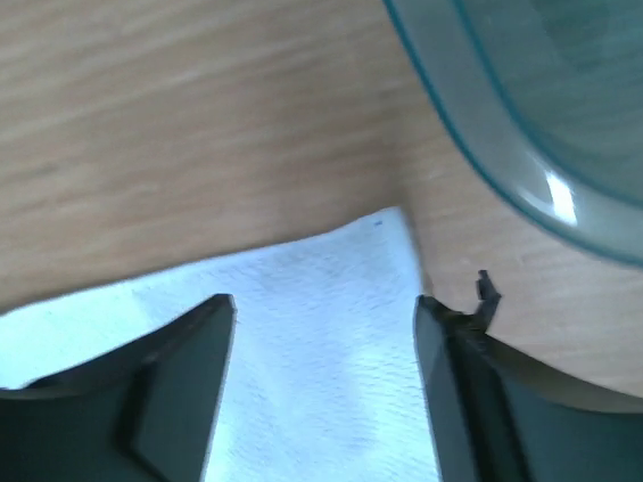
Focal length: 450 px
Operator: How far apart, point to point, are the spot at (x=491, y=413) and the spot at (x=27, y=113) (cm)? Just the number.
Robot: 25.0
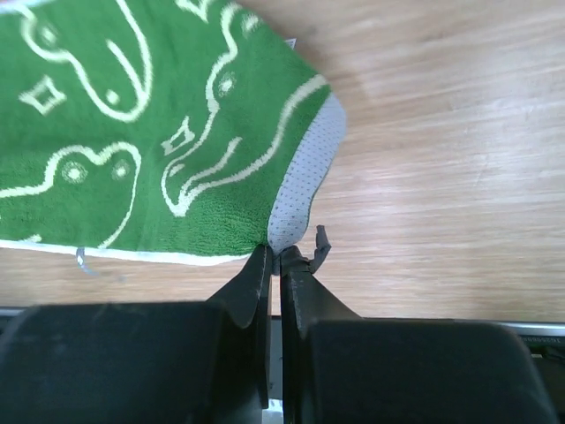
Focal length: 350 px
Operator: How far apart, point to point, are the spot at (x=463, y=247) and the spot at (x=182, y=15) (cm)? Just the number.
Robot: 28.5
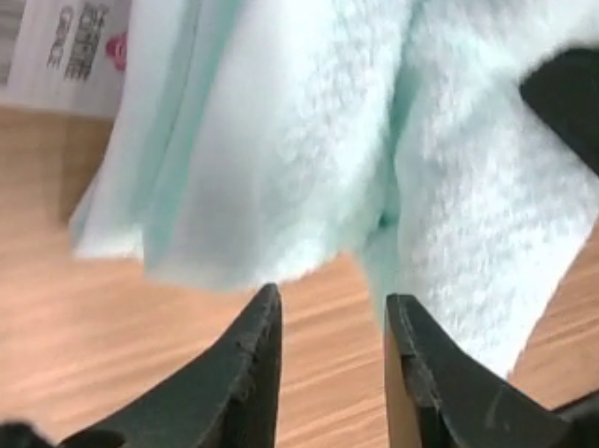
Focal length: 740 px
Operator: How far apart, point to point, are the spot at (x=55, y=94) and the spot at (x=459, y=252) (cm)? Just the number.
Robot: 8.9
